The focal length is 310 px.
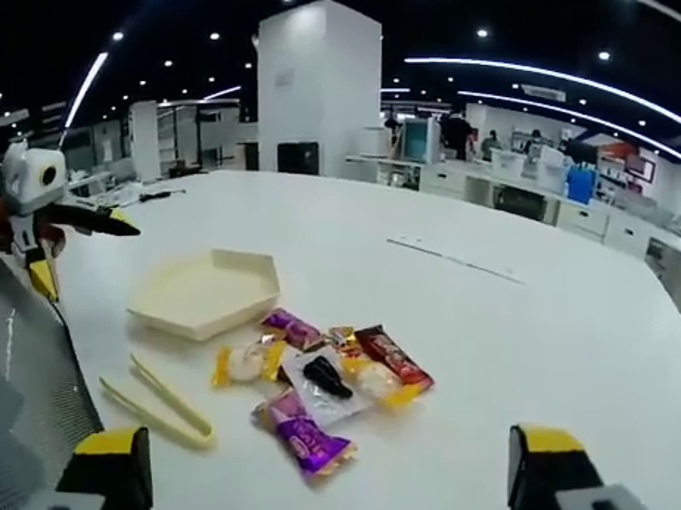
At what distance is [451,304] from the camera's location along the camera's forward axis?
0.408 metres

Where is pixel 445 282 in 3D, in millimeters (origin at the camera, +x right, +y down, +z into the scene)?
(167, 40, 472)

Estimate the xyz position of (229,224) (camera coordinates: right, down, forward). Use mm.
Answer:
(-274, -80, 736)

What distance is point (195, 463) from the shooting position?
176 mm

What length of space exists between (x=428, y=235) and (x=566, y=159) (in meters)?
2.090

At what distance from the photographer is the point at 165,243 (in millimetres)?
615

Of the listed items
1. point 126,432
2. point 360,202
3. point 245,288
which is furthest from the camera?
point 360,202

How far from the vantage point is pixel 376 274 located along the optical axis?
1.597 feet

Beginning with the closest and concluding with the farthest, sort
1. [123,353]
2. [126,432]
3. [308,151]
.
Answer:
[126,432], [123,353], [308,151]

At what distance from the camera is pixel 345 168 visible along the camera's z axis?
3237mm

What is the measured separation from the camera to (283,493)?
16.3 centimetres

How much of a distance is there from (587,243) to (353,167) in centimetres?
270.7

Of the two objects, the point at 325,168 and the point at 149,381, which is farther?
the point at 325,168

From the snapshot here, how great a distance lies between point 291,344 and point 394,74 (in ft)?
22.378

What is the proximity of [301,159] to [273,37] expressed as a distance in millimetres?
1664

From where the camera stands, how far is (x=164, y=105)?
512.8 centimetres

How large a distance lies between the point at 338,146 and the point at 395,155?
2.174 ft

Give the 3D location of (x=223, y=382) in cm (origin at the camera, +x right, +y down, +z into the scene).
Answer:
(-11.0, 11.8, 25.9)

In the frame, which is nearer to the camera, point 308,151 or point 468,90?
point 308,151

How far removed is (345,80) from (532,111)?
15.837 ft

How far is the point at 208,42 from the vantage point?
11.955 ft

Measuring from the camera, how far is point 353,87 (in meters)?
3.102

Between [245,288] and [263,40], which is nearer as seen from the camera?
[245,288]
